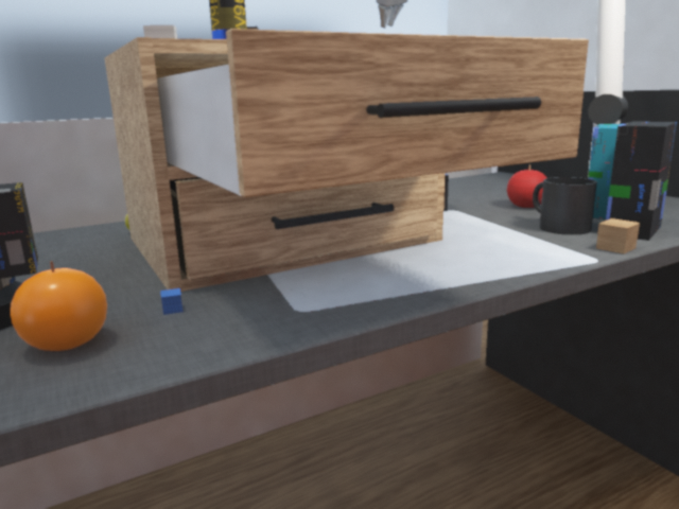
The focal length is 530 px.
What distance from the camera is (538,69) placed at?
51.0 centimetres

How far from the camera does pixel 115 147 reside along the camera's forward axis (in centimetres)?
102.4

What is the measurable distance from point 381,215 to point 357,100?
32.8 centimetres

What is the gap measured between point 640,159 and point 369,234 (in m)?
0.414

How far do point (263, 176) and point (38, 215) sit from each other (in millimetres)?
780

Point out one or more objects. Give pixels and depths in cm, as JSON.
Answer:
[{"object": "mug", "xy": [566, 205], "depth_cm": 82.4}, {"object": "box", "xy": [641, 174], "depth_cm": 77.7}, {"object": "cube", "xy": [617, 235], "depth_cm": 73.2}]

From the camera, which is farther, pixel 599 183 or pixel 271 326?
pixel 599 183

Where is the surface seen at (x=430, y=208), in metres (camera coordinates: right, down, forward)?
(0.134, -0.068, 0.780)

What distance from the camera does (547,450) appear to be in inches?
50.23

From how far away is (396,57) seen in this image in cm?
43.0

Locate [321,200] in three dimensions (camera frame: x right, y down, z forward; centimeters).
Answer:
(-2.3, -7.0, 68.7)

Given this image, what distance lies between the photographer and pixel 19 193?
54.4 centimetres

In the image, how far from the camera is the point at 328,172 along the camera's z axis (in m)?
0.425

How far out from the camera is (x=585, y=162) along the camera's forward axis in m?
1.251

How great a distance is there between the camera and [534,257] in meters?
0.730

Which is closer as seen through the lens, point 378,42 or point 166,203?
point 378,42

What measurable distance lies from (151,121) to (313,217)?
0.704ft

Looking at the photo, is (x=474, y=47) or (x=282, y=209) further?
(x=282, y=209)
